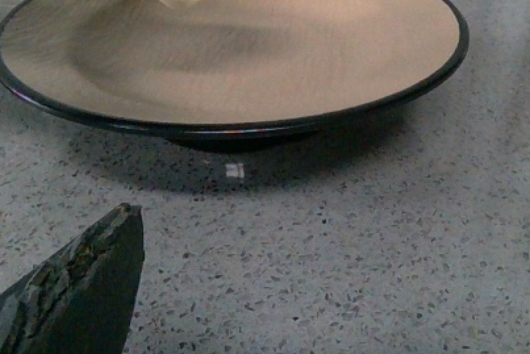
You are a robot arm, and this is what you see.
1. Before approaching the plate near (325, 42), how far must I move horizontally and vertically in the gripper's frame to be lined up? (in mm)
5 to the right, 49 down
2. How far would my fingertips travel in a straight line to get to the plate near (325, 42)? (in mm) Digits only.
203
